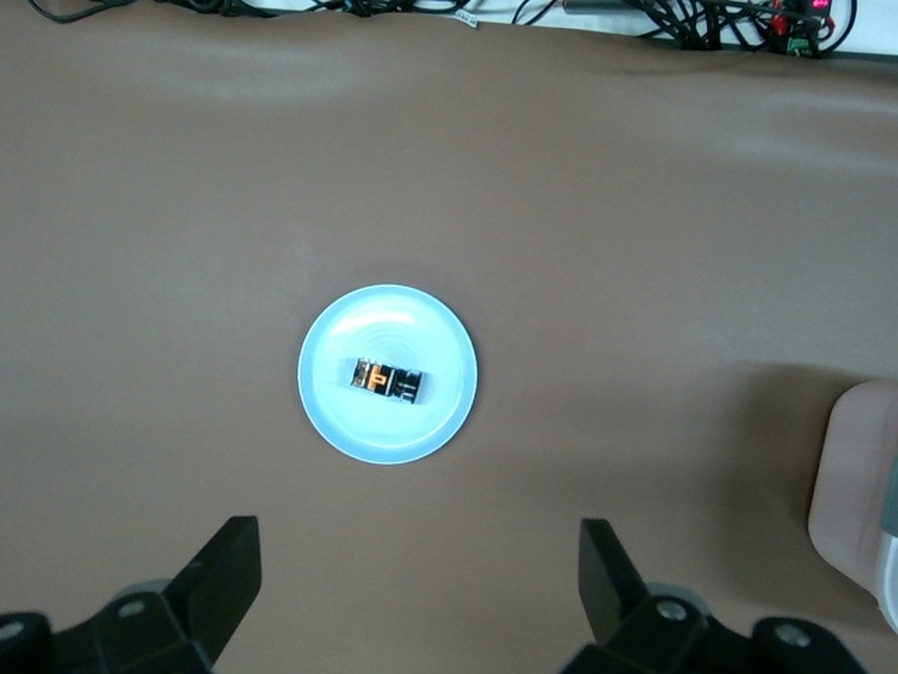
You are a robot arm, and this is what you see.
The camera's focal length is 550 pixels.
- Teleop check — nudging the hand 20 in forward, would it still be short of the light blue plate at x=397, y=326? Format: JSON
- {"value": false}
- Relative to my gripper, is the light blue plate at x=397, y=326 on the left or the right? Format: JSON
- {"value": "left"}
